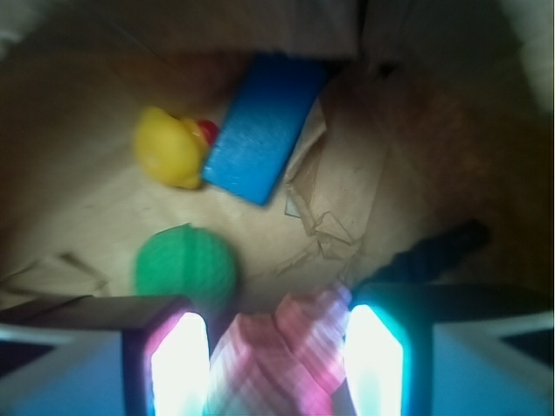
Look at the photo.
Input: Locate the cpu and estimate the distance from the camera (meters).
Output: I can't see the cpu here.
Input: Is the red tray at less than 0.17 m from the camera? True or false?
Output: I don't see any red tray in this image.
